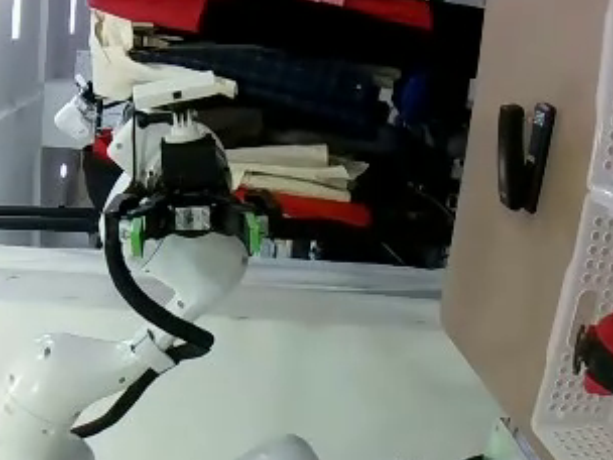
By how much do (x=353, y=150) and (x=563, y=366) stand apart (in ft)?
4.752

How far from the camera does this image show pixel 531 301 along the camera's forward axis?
774mm

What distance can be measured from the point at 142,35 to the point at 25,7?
11.397 feet

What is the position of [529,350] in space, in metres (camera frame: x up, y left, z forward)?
(-0.127, -0.246, 0.771)

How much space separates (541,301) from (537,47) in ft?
0.909

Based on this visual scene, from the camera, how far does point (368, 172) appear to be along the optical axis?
7.174ft

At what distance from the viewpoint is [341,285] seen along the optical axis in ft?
7.008

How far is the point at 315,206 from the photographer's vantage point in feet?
6.625

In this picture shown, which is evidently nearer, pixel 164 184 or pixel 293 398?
pixel 164 184

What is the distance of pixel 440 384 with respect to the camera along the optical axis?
193.7 cm

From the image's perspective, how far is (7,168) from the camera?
4.653 metres

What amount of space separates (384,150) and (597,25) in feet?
4.301

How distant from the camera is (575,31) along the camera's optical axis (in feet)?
2.289

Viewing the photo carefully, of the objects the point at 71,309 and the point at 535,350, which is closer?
the point at 535,350

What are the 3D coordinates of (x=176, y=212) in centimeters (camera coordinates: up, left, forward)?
(1.7, 12.1, 67.6)

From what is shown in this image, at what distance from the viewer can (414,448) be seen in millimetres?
1977

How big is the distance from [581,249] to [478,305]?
35.0 cm

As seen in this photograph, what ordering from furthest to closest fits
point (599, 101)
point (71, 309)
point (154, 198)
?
point (71, 309), point (154, 198), point (599, 101)

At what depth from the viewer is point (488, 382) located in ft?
2.811

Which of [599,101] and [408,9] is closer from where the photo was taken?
[599,101]

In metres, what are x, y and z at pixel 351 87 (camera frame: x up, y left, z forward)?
(0.365, -0.121, 1.862)

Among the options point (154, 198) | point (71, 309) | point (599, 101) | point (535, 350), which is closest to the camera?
point (599, 101)

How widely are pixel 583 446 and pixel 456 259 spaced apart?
43.5 centimetres
